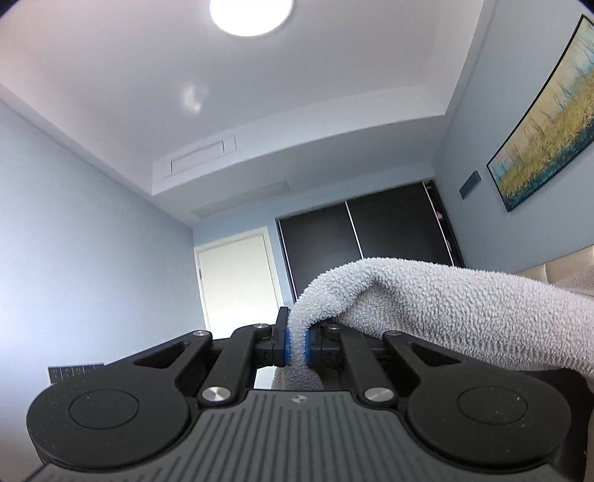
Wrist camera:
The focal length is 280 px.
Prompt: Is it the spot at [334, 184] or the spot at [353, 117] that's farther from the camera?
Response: spot at [334, 184]

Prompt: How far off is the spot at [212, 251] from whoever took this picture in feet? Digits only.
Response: 9.5

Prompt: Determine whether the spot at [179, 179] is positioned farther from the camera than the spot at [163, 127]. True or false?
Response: true

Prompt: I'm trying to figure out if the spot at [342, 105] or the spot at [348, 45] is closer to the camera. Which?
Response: spot at [348, 45]

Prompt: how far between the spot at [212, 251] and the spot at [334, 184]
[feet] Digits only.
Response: 4.9

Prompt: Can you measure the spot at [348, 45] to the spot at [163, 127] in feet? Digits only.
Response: 4.9

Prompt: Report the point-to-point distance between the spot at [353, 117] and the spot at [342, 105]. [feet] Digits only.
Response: 0.5

